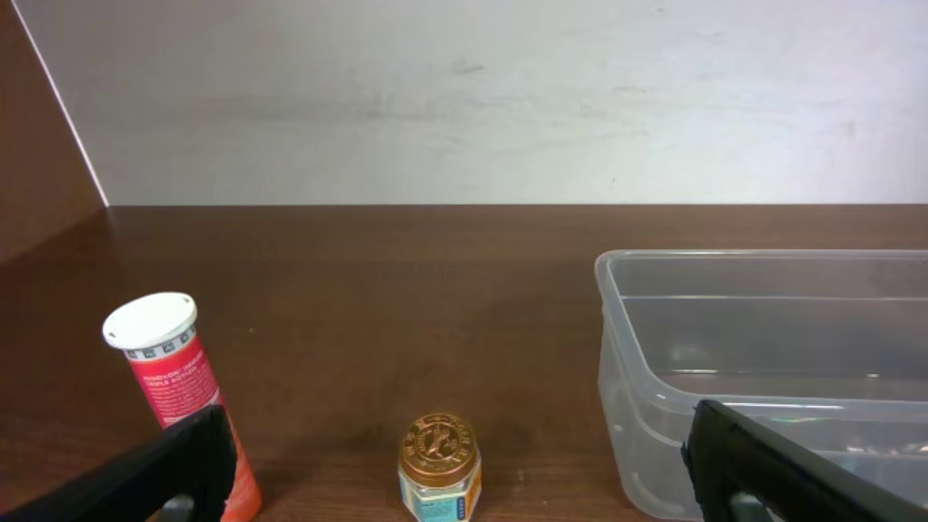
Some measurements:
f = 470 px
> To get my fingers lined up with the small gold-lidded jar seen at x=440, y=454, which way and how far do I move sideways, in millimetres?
12 mm to the left
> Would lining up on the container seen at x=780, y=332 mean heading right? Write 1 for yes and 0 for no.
1
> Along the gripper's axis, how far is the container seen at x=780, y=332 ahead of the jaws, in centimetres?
about 19.1 cm
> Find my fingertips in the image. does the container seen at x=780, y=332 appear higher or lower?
higher
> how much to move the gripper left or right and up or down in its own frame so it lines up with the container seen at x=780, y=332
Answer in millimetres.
212 mm to the right and 109 mm down
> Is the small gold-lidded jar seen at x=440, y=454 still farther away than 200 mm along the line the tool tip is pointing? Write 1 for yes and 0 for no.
0
